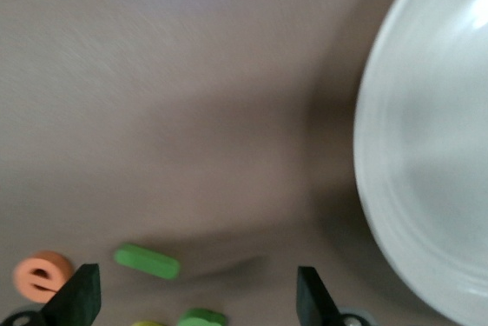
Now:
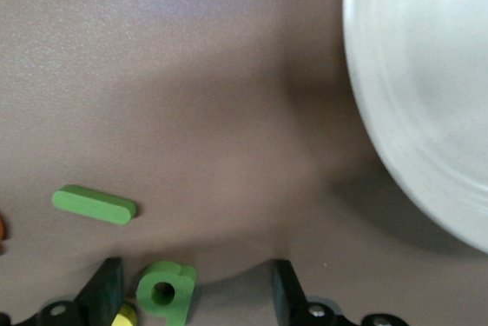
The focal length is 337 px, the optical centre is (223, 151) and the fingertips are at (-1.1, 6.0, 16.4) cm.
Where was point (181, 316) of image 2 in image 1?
out of view
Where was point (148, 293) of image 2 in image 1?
out of view
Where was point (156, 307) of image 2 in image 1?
out of view
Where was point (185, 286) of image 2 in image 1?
out of view
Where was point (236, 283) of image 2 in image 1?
out of view
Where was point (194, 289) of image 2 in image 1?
out of view
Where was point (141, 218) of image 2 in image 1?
[184, 274]
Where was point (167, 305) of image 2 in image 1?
out of view
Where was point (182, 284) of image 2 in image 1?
out of view
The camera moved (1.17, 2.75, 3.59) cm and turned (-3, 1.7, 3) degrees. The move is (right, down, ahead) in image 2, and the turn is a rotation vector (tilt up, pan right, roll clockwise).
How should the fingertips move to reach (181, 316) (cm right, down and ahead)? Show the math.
In image 1: out of view, so can't triangulate
Depth ~ 14.8 cm
Right of the camera = (x - centre x) * depth / focal length = (181 - 223) * 14.8 / 337 = -1.8 cm
Down from the camera = (y - centre y) * depth / focal length = (316 - 151) * 14.8 / 337 = 7.2 cm
Offset = (right, down, depth) - fingertips = (-1.8, 7.2, 14.8) - (-1.1, 6.0, 16.4) = (-0.7, 1.2, -1.6) cm
Between the fingers? maybe
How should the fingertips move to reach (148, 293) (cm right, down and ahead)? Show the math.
In image 1: out of view, so can't triangulate
Depth ~ 14.5 cm
Right of the camera = (x - centre x) * depth / focal length = (148 - 223) * 14.5 / 337 = -3.2 cm
Down from the camera = (y - centre y) * depth / focal length = (293 - 151) * 14.5 / 337 = 6.1 cm
Offset = (right, down, depth) - fingertips = (-3.2, 6.1, 14.5) - (-1.1, 6.0, 16.4) = (-2.1, 0.1, -1.9) cm
Between the fingers? maybe
